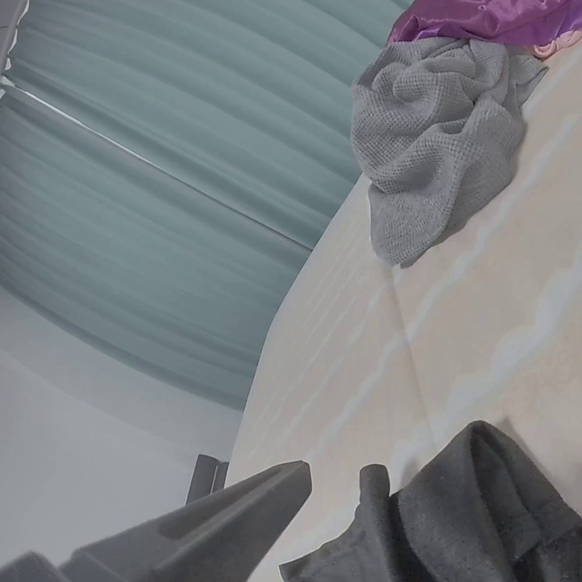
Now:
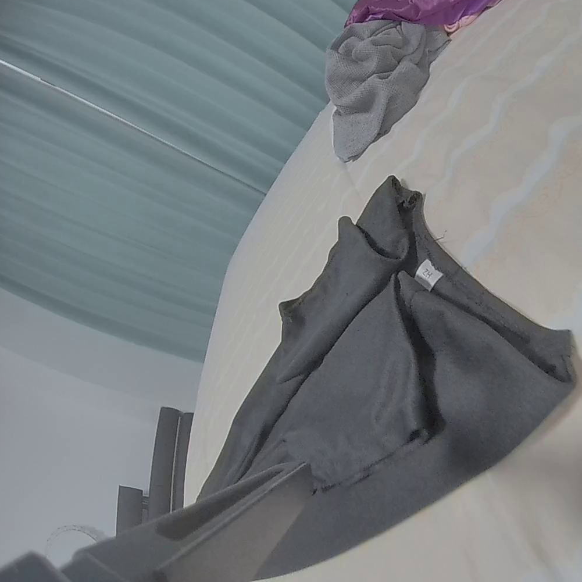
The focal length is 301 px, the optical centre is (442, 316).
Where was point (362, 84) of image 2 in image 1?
[413, 142]
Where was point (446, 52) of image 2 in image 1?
[549, 87]
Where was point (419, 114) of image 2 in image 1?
[532, 209]
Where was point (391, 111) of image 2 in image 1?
[469, 194]
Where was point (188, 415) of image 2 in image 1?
[224, 465]
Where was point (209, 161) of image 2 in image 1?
[250, 214]
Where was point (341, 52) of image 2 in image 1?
[374, 88]
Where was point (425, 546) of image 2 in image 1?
out of view
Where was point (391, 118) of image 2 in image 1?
[467, 205]
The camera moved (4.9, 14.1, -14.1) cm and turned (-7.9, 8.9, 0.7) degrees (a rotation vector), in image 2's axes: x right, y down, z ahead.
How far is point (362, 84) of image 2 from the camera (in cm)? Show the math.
In image 1: (413, 142)
Lens distortion: too large to triangulate
Depth ≈ 30.2 cm
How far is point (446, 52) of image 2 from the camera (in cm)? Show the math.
In image 1: (549, 87)
Lens distortion: too large to triangulate
Depth ≈ 32.8 cm
